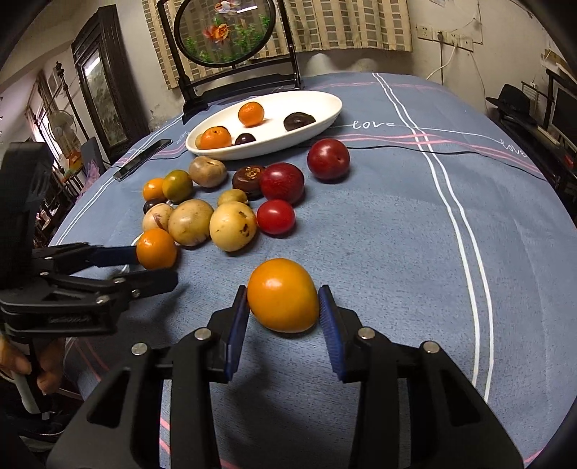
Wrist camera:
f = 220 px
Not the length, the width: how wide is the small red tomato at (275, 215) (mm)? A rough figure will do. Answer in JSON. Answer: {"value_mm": 29}
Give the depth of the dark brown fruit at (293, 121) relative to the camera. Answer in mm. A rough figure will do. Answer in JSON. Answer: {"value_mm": 270}
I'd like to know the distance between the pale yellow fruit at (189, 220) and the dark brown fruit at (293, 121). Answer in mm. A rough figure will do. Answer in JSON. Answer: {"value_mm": 195}
